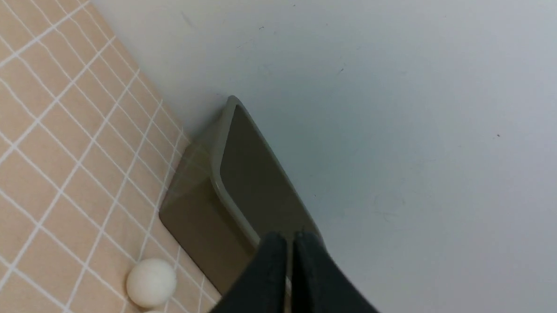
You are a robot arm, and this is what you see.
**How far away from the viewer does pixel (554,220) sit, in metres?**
0.709 metres

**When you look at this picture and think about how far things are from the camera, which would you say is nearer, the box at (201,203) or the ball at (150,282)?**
the ball

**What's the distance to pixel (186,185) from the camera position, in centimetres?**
44.6 centimetres

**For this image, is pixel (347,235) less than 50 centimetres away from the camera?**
no

